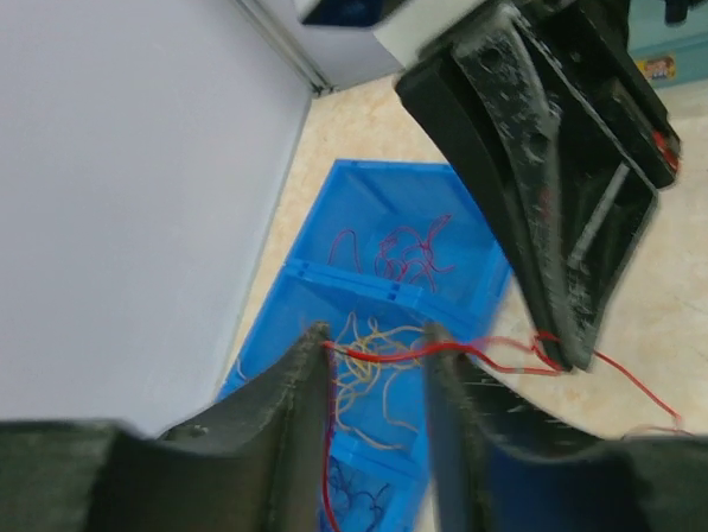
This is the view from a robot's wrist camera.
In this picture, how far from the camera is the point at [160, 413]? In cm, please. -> 72.5 cm
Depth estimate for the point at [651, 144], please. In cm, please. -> 18.4 cm
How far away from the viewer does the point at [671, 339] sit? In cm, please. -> 44.6 cm
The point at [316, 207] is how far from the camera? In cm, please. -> 63.6 cm
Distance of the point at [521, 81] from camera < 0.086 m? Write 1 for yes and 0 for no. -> 0
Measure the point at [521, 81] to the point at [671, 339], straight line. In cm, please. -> 38.4 cm
